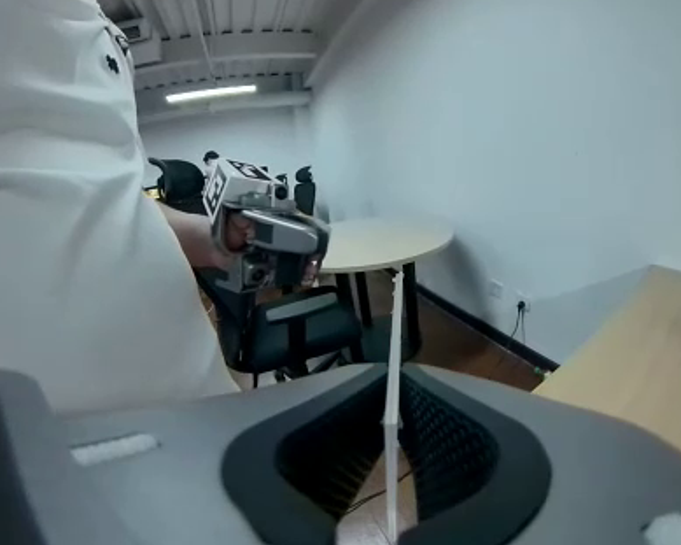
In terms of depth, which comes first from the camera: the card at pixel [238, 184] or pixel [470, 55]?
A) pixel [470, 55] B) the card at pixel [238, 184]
B
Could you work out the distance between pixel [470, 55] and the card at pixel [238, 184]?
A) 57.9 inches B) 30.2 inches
A
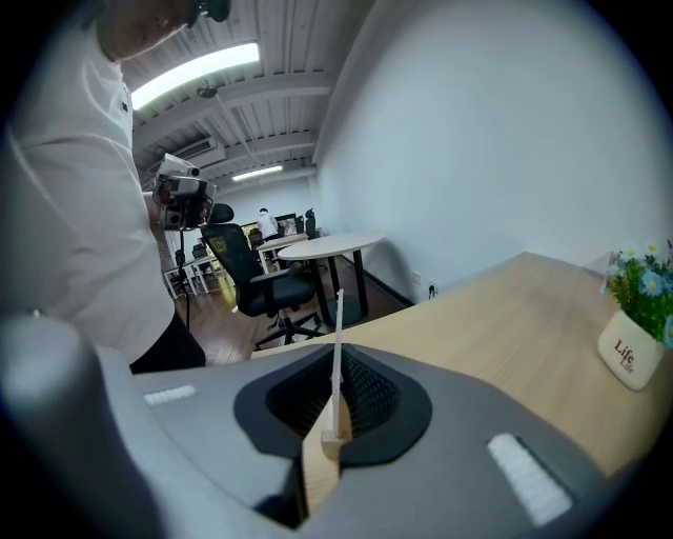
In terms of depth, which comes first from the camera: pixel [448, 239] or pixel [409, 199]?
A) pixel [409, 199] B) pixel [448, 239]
B
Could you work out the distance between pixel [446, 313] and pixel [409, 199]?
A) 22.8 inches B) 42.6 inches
B
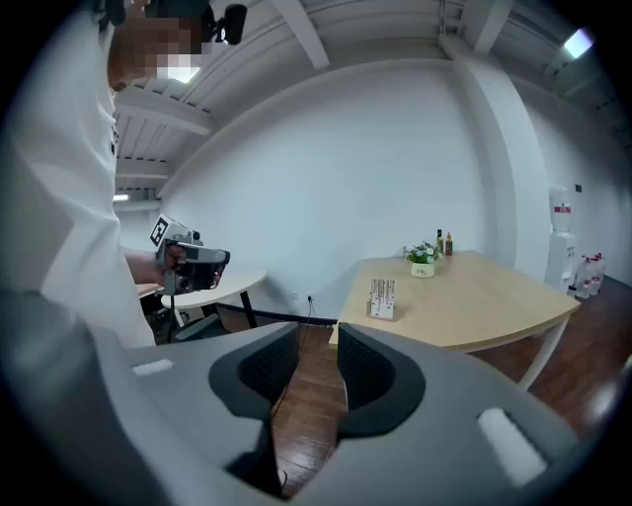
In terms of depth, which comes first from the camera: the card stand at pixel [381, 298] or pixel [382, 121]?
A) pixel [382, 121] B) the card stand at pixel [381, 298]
B
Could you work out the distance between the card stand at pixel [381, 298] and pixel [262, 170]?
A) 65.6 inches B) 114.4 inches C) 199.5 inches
A
